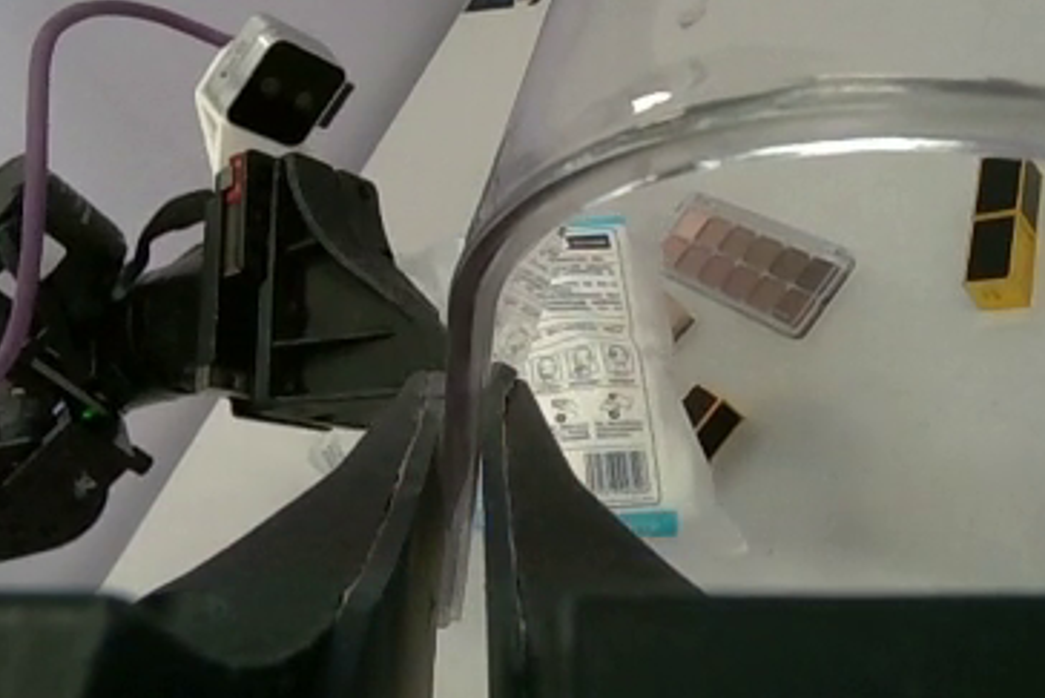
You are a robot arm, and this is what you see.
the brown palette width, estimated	5.3 centimeters
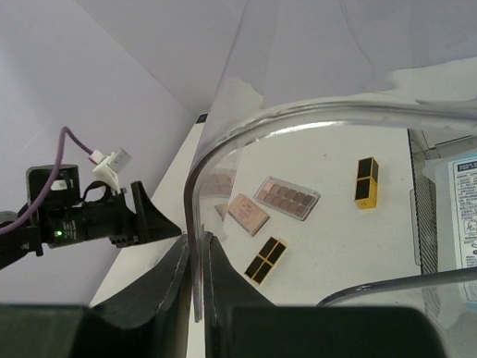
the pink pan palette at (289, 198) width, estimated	5.4 centimeters
